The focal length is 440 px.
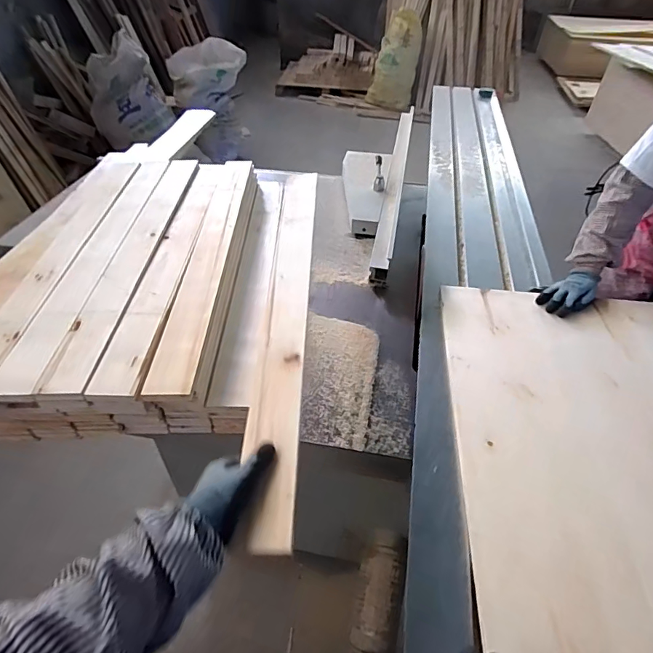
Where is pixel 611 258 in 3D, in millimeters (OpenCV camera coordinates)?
(622, -148, 970)

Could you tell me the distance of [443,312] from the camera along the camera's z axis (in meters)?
0.948

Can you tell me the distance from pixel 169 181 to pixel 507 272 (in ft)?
2.695

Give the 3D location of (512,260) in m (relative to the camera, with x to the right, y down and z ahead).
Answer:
(0.458, -0.162, 1.098)

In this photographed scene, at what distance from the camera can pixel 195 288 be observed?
0.775 metres

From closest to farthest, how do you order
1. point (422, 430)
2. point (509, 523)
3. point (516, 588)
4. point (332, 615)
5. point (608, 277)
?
point (516, 588)
point (509, 523)
point (422, 430)
point (332, 615)
point (608, 277)

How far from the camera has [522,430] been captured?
0.726 m

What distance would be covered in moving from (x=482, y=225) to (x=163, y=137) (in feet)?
3.295

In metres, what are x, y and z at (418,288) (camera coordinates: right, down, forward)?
(0.208, -0.086, 1.008)

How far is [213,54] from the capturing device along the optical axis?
7.408 ft

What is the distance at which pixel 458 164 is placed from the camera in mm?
1469

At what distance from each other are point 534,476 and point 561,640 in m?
0.214

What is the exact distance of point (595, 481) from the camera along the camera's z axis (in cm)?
66.2

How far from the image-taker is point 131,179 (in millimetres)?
1007

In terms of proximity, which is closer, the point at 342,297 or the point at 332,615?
the point at 342,297

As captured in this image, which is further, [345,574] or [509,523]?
[345,574]

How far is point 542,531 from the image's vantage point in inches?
23.97

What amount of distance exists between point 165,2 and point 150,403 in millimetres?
2407

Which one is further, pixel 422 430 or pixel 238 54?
pixel 238 54

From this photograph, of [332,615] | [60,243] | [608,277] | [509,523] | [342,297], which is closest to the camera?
[509,523]

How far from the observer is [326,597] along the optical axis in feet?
3.724

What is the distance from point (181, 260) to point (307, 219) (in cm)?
25.2

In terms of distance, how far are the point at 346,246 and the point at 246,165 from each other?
0.318 meters
